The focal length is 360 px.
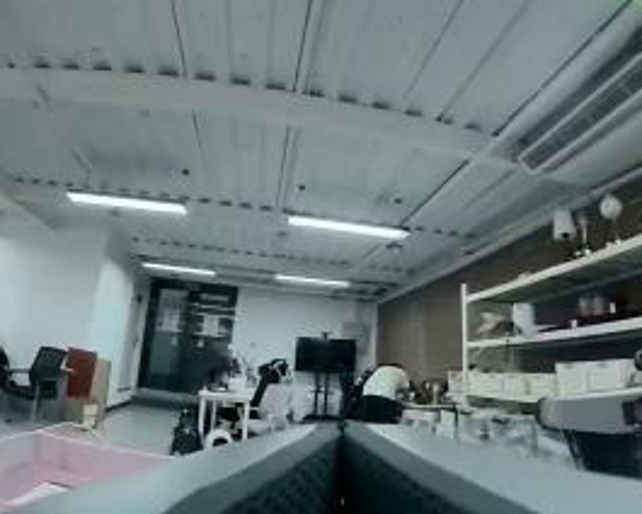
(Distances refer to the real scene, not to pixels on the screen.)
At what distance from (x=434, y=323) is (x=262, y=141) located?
3366mm

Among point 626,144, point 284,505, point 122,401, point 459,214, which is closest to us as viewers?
point 284,505

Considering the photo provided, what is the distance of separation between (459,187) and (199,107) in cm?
238.7

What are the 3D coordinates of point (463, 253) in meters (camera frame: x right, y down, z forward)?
(1.819, -0.047, 4.450)

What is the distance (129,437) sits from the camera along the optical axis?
396.1cm

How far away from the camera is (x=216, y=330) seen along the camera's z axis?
5112 millimetres

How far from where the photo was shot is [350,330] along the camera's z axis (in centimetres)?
531.6

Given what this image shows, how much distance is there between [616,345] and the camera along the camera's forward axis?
7.341 feet

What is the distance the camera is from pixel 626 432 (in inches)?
8.32

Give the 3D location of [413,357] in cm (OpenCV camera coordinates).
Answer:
(130.9, 144.7, 502.7)

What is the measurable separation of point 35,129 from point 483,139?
12.509 ft

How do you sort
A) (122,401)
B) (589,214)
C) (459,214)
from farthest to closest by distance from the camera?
(122,401), (459,214), (589,214)

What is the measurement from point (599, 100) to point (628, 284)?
1.33m

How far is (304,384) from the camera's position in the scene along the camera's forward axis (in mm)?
5341

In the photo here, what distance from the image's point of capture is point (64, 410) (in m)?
3.92

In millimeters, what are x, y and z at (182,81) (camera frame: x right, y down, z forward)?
(-913, -1149, 2199)

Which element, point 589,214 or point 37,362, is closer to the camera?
point 589,214

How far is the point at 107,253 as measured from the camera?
4.67 meters

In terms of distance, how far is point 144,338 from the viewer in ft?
16.94

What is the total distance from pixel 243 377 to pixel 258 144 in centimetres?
306.7

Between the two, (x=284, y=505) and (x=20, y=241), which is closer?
(x=284, y=505)

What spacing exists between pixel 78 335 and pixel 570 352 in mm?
5569

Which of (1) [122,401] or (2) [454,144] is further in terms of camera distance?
(1) [122,401]
